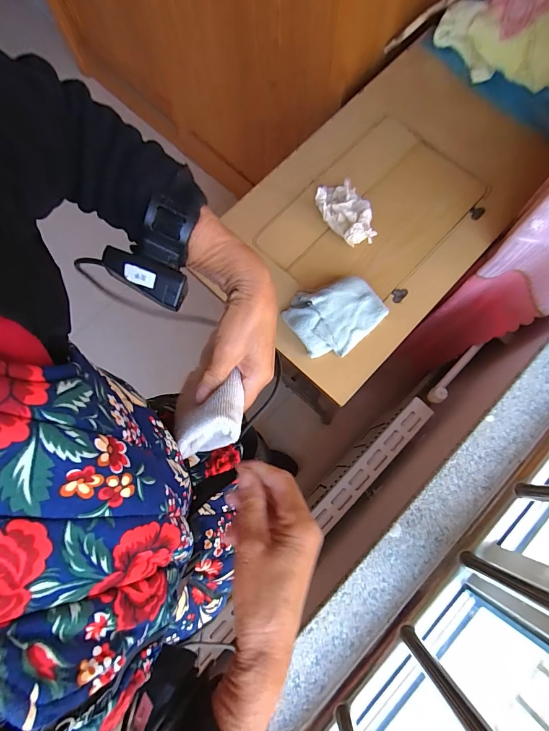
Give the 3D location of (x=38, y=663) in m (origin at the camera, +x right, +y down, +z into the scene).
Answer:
(-0.098, 0.126, 0.144)

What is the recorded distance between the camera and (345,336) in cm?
63.9

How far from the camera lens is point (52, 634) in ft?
0.514

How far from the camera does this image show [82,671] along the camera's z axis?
15.6 centimetres

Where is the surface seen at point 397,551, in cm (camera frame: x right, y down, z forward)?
(21.4, 32.3, 58.1)

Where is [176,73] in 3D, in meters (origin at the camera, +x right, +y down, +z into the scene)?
(-0.360, -1.081, 1.463)

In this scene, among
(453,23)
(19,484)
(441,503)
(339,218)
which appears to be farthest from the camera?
(453,23)

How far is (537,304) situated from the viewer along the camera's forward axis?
2.392 feet

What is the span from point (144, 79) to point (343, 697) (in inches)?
86.35

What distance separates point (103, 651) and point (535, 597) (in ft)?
1.218

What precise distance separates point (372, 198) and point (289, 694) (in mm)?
908

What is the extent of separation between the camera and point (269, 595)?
22.3 cm

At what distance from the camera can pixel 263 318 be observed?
1.032ft

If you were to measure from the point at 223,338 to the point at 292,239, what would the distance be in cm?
46.7

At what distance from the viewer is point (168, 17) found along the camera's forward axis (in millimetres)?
1230

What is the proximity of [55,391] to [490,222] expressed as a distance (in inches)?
32.28

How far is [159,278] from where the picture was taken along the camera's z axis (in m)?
0.320

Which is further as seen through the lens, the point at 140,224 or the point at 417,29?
the point at 417,29

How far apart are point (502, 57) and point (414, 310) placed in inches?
20.41

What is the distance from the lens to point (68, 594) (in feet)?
0.549

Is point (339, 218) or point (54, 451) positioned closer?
point (54, 451)

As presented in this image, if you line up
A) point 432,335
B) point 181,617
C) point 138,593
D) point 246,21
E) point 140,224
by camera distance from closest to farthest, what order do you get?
point 138,593 < point 140,224 < point 181,617 < point 246,21 < point 432,335

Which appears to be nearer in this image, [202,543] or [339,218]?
[202,543]
